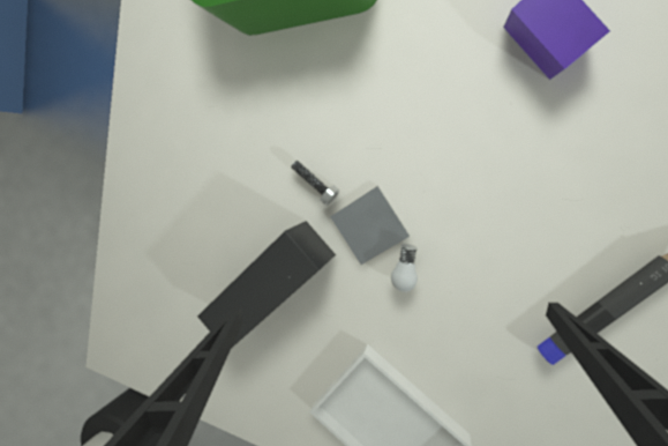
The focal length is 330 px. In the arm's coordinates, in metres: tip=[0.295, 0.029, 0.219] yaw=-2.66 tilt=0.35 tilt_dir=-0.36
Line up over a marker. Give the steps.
Marker: pixel (624, 297)
Spot straight below the gripper: (424, 218)
Error right in the image ≈ 0.148 m
Error up in the image ≈ -0.053 m
Image right, in the arm's axes = (cos(yaw), sin(yaw)) = (cos(-2.66), sin(-2.66)) = (-0.886, -0.463)
Image up, in the arm's axes = (-sin(yaw), cos(yaw)) = (0.463, -0.886)
Move = error right × image right + error up × image up = 0.148 × (-0.886, -0.463) + (-0.053) × (0.463, -0.886) = (-0.156, -0.022) m
Goal = tip + move = (0.295, 0.029) + (-0.156, -0.022) = (0.139, 0.007) m
Distance to move = √((-0.156)² + (-0.022)²) = 0.158 m
Lined up before moving (within 0.02 m)? 0.158 ≥ 0.02, so no
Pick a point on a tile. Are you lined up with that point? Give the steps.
Tile: pixel (369, 225)
Spot straight below the gripper: (424, 218)
Error right in the image ≈ -0.048 m
Error up in the image ≈ -0.008 m
Image right, in the arm's axes = (cos(yaw), sin(yaw)) = (cos(-2.66), sin(-2.66)) = (-0.886, -0.463)
Image up, in the arm's axes = (-sin(yaw), cos(yaw)) = (0.463, -0.886)
Move = error right × image right + error up × image up = -0.048 × (-0.886, -0.463) + (-0.008) × (0.463, -0.886) = (0.039, 0.029) m
Goal = tip + move = (0.295, 0.029) + (0.039, 0.029) = (0.334, 0.058) m
Distance to move = √(0.039² + 0.029²) = 0.049 m
Lined up (within 0.02 m)? 0.049 ≥ 0.02, so no
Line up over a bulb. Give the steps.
Bulb: pixel (405, 269)
Spot straight below the gripper: (424, 218)
Error right in the image ≈ -0.015 m
Error up in the image ≈ -0.041 m
Image right, in the arm's axes = (cos(yaw), sin(yaw)) = (cos(-2.66), sin(-2.66)) = (-0.886, -0.463)
Image up, in the arm's axes = (-sin(yaw), cos(yaw)) = (0.463, -0.886)
Move = error right × image right + error up × image up = -0.015 × (-0.886, -0.463) + (-0.041) × (0.463, -0.886) = (-0.006, 0.043) m
Goal = tip + move = (0.295, 0.029) + (-0.006, 0.043) = (0.289, 0.072) m
Distance to move = √((-0.006)² + 0.043²) = 0.043 m
Lined up before moving (within 0.02 m)? 0.043 ≥ 0.02, so no
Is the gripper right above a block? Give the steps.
Block: pixel (270, 279)
Spot straight below the gripper: (424, 218)
Error right in the image ≈ -0.125 m
Error up in the image ≈ -0.047 m
Image right, in the arm's axes = (cos(yaw), sin(yaw)) = (cos(-2.66), sin(-2.66)) = (-0.886, -0.463)
Image up, in the arm's axes = (-sin(yaw), cos(yaw)) = (0.463, -0.886)
Move = error right × image right + error up × image up = -0.125 × (-0.886, -0.463) + (-0.047) × (0.463, -0.886) = (0.089, 0.100) m
Goal = tip + move = (0.295, 0.029) + (0.089, 0.100) = (0.384, 0.129) m
Distance to move = √(0.089² + 0.100²) = 0.134 m
Lined up (within 0.02 m)? 0.134 ≥ 0.02, so no
